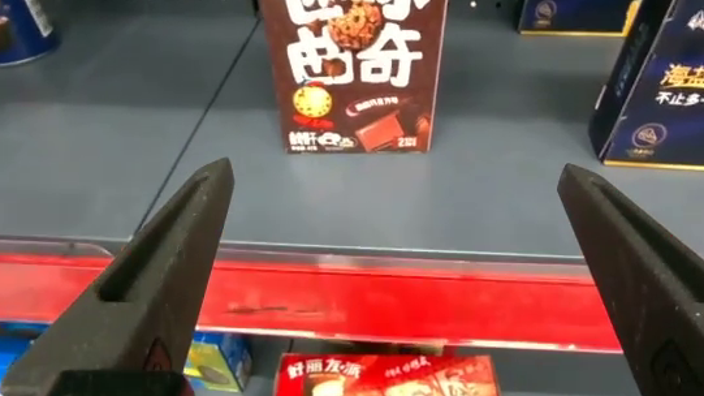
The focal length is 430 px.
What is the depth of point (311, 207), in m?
0.234
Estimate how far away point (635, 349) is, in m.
0.087
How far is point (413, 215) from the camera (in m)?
0.229
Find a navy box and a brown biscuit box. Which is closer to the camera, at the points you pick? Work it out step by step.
Navy box: pixel (690, 115), depth ~ 23.1 cm
Brown biscuit box: pixel (352, 4), depth ~ 20.3 cm
Comparison: 20.3 < 23.1
Closer to the camera: brown biscuit box
